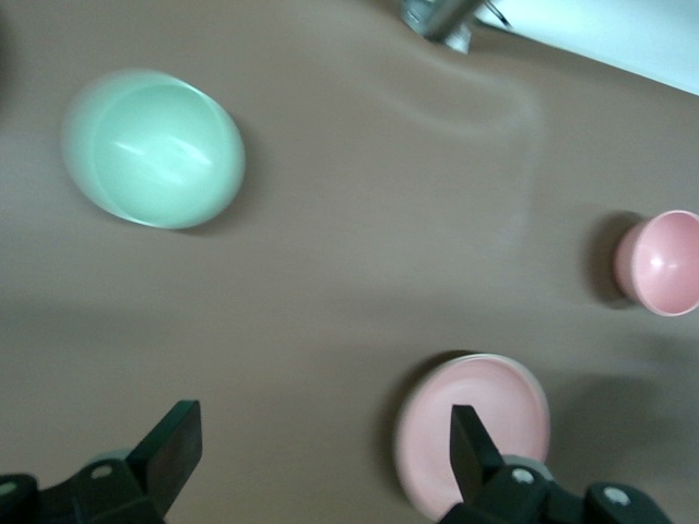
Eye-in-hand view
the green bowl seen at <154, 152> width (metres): 0.185
